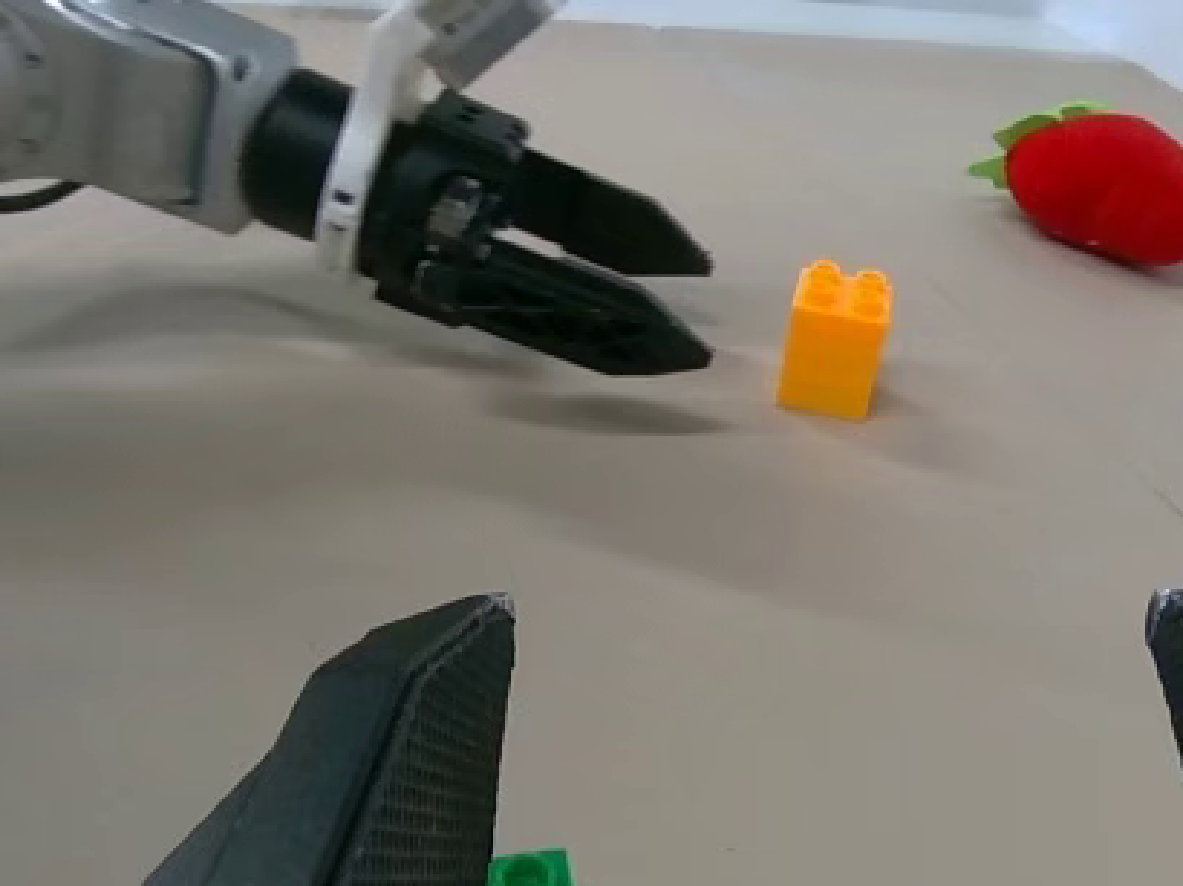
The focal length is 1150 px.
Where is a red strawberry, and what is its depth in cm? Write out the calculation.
Pixel: (1106, 183)
Opposite edges: (1078, 247), (1122, 115)
Apparent size = √((1122 - 1078)² + (247 - 115)²) = 139 px
Real size ≈ 5.8 cm
Distance from the camera = focal length · real size / apparent size = 1150 · 5.8 / 139 = 48.0 cm
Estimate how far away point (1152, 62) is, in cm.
81.3
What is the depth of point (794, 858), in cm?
22.5
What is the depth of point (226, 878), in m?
0.06
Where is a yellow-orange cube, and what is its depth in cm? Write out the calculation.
Pixel: (838, 313)
Opposite edges: (822, 411), (848, 278)
Apparent size = √((848 - 822)² + (411 - 278)²) = 136 px
Real size ≈ 4.3 cm
Distance from the camera = focal length · real size / apparent size = 1150 · 4.3 / 136 = 36.4 cm
